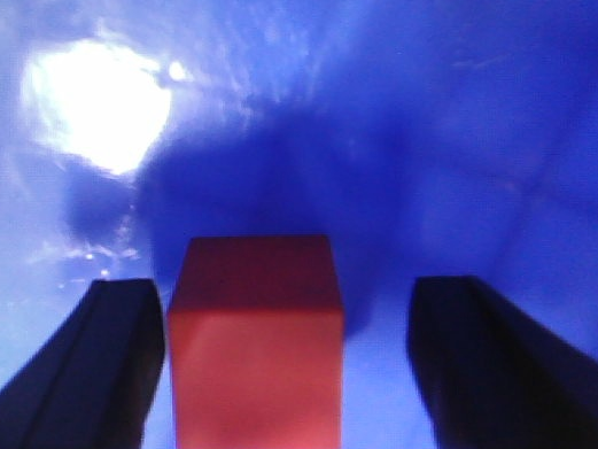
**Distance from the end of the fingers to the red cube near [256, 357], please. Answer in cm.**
1.1 cm

